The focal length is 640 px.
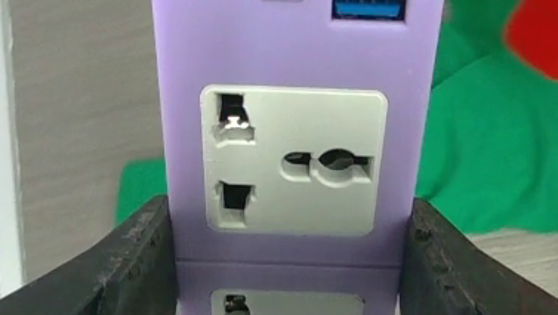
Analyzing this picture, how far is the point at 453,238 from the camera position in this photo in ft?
0.37

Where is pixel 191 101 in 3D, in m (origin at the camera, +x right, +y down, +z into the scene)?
(-0.015, -0.010, 0.114)

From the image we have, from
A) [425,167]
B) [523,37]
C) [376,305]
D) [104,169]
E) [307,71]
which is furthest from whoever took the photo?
[104,169]

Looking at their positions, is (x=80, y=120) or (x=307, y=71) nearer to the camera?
(x=307, y=71)

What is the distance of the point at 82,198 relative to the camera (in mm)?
488

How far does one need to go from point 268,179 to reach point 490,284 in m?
0.05

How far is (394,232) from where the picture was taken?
5.00 inches

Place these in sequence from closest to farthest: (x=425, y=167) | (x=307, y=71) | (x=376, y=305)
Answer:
(x=307, y=71) < (x=376, y=305) < (x=425, y=167)

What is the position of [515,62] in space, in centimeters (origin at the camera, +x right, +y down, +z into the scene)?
(14.3, -5.7, 38.1)

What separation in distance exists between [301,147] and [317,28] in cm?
2.3

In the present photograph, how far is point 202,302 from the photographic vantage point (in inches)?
5.52

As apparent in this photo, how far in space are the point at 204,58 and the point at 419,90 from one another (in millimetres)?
38

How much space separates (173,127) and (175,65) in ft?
0.04

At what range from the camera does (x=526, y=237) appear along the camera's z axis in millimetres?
401

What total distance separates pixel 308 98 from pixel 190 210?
0.03 m

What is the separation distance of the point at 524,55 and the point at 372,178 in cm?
21.5

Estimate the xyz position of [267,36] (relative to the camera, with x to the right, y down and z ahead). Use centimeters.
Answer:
(-0.2, -2.0, 10.7)

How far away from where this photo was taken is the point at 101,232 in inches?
18.88

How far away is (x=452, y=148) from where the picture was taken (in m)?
0.38

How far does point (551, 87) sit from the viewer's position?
0.37 metres

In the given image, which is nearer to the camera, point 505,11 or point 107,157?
point 505,11

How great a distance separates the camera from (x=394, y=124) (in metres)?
0.12

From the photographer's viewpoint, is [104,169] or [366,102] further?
[104,169]
